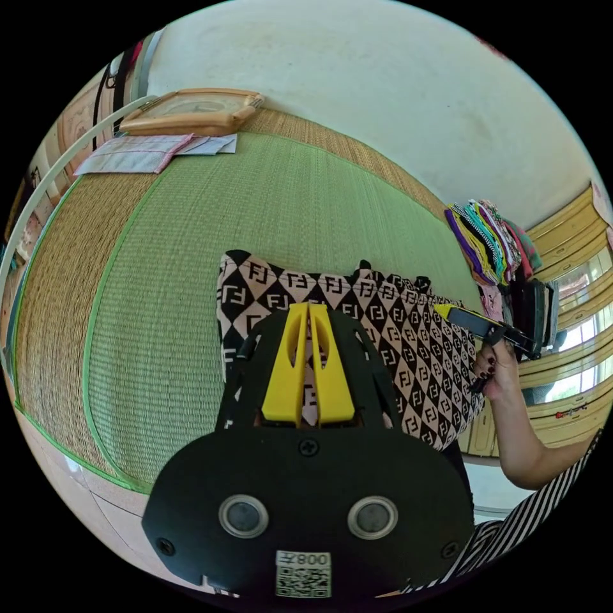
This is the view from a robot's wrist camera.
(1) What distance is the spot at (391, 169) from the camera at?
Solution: 631 mm, roughly.
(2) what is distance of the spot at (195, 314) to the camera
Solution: Around 206 mm.
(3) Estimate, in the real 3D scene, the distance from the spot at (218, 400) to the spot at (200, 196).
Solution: 335 mm or so.
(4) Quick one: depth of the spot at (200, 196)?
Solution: Looks like 250 mm.
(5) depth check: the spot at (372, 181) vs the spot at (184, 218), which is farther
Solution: the spot at (372, 181)
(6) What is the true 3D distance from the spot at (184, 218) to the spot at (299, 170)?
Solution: I get 309 mm.
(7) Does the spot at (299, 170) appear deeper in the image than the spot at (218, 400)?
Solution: Yes
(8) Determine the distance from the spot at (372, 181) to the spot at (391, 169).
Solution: About 307 mm.
